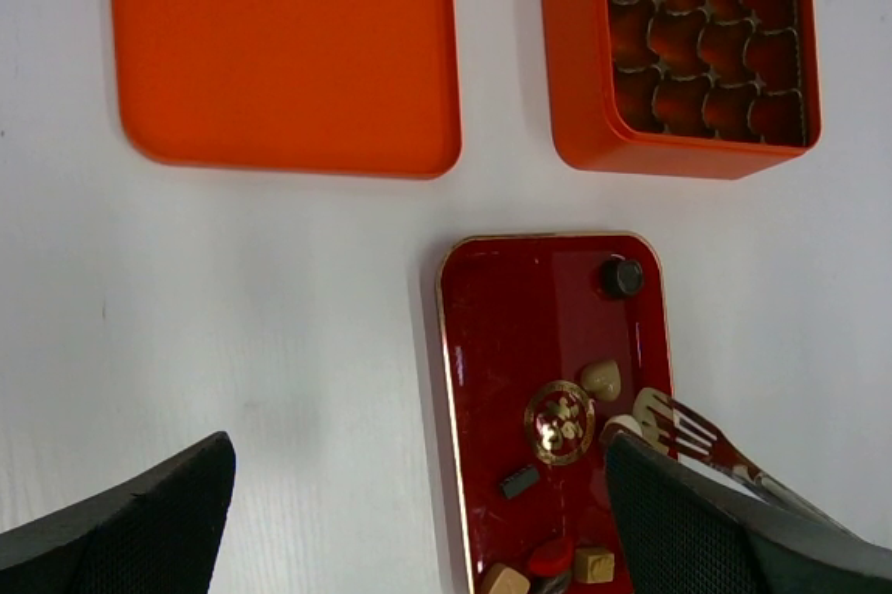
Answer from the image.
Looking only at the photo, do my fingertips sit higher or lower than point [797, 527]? higher
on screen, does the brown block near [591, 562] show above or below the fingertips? below
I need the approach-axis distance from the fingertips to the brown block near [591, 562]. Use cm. 7.5
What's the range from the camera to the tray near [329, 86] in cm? 34.1
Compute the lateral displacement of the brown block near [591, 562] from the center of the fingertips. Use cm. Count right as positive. 10.6
